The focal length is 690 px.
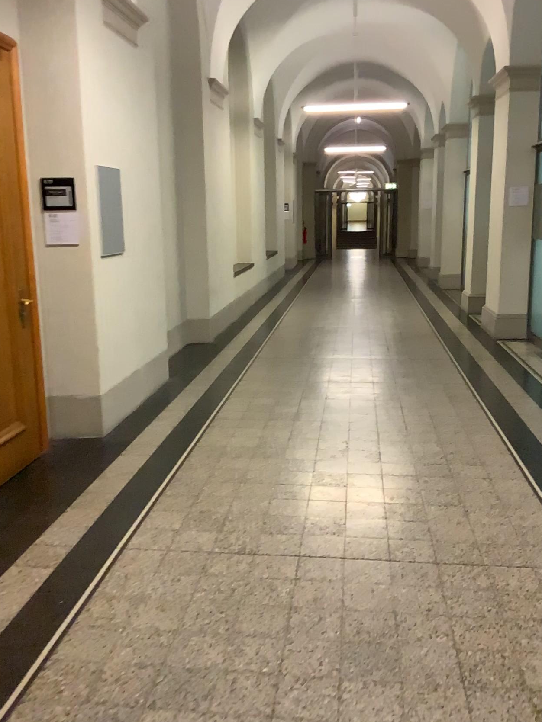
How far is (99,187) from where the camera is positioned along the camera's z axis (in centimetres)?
473

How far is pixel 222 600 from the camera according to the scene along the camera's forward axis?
279 centimetres

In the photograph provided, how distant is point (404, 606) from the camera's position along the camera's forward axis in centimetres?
271

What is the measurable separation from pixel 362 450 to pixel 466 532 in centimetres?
116

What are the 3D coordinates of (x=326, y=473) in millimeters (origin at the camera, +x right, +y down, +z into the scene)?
(324, 653, 4044)

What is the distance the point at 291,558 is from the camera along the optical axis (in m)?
3.10

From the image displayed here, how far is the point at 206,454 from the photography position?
437 cm

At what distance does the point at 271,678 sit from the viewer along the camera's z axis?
2.34 m

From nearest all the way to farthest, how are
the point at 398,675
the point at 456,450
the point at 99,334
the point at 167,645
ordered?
the point at 398,675, the point at 167,645, the point at 456,450, the point at 99,334

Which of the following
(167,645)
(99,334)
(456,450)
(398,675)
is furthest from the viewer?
(99,334)

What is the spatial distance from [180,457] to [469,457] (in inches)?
70.1

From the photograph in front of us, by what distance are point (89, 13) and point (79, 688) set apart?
3966 millimetres

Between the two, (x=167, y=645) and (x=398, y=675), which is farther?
(x=167, y=645)

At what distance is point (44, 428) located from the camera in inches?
176

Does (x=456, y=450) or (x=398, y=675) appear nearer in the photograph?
(x=398, y=675)

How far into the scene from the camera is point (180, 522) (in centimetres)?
347

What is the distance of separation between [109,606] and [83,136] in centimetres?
296

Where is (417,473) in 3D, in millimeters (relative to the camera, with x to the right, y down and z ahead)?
(850, 652, 4033)

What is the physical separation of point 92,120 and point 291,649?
3.60 meters

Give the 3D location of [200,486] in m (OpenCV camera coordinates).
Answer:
(-0.39, 0.70, 3.89)

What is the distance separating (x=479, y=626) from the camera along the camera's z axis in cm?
258

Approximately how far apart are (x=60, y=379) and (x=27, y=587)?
1.95 meters
